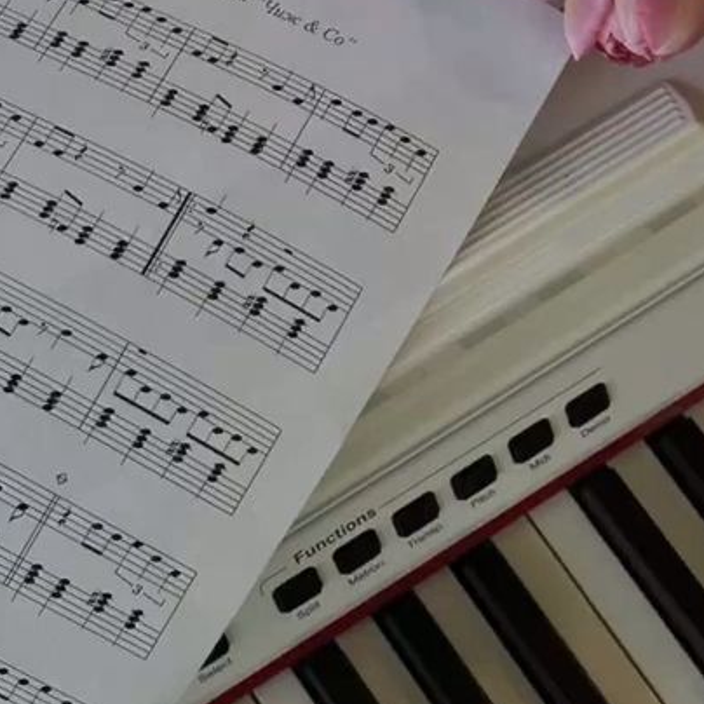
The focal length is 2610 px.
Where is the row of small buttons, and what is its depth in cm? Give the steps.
Position in the image: (427, 504)
Edges: (277, 605), (609, 392)
Span in pixels = sqrt((609 - 277)^2 + (605 - 392)^2) = 394 px
Actual span: about 10.7 cm
Distance from the camera = focal length * actual span / span in pixels = 2610 * 10.7 / 394 = 70.9 cm
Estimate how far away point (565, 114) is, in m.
0.67
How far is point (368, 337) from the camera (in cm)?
63.5
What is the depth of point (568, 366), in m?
0.72
